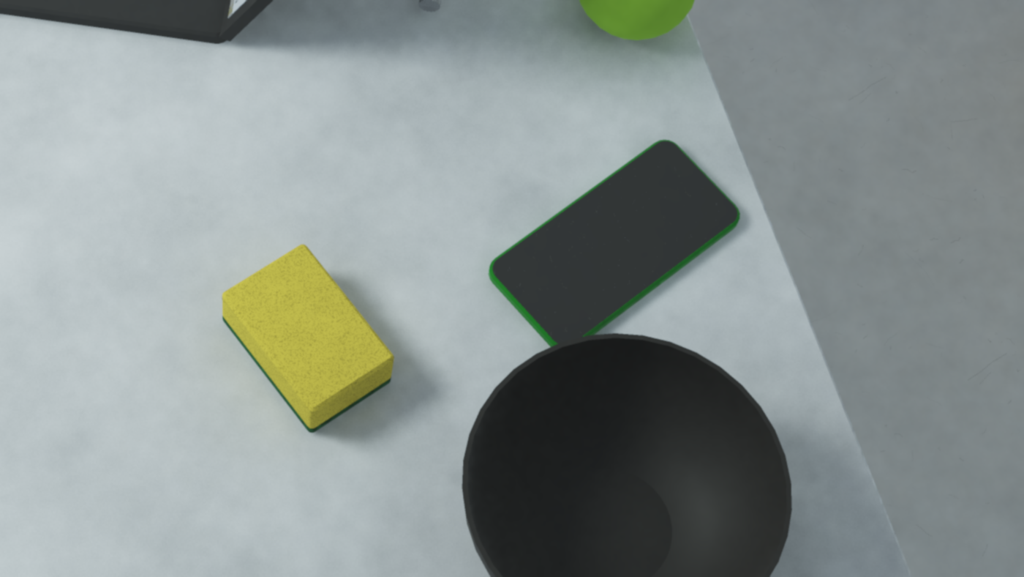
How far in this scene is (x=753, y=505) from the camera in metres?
1.294

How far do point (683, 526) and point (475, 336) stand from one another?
0.571ft

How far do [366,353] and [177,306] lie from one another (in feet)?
0.417

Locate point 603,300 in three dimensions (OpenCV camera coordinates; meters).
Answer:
(0.057, 0.007, 1.375)

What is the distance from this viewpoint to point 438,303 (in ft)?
4.499

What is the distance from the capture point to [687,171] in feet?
4.667

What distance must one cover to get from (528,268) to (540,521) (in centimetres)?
16.6

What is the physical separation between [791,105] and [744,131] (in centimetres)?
6.6

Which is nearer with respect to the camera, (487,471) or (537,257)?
(487,471)

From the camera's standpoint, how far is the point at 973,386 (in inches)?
90.91

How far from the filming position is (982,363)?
232.2cm

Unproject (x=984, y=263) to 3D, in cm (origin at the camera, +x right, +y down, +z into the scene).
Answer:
(50.7, -2.6, 237.5)

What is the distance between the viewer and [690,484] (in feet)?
4.347

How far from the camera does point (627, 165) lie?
1.420 meters

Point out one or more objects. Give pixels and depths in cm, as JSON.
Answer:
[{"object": "phone", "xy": [614, 244], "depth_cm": 139.4}]

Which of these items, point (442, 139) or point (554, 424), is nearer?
point (554, 424)

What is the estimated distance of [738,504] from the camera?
1.303 metres
